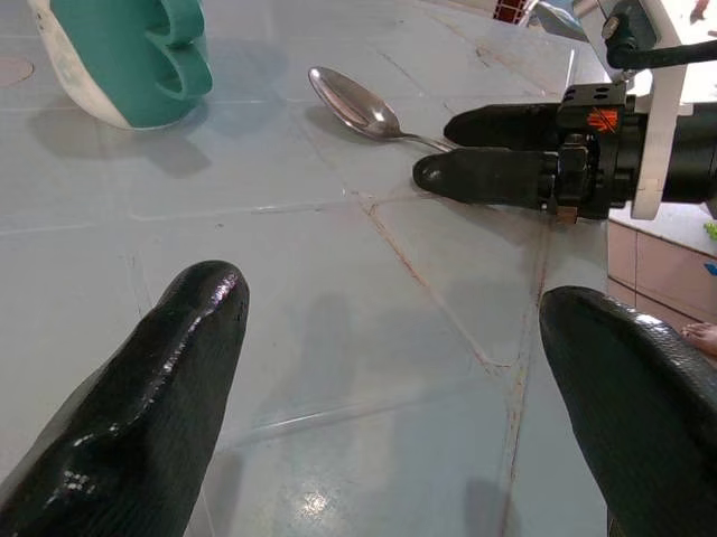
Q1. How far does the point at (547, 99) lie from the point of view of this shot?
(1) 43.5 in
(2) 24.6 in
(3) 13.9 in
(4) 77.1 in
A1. 3

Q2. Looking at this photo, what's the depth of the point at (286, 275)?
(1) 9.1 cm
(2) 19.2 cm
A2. 2

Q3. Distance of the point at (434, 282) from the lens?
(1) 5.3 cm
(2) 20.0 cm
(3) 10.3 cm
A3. 2

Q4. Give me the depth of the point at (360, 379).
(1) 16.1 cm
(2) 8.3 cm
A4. 1

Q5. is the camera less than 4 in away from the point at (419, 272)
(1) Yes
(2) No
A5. 2

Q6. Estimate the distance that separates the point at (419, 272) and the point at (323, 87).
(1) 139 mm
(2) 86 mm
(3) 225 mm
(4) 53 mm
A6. 1

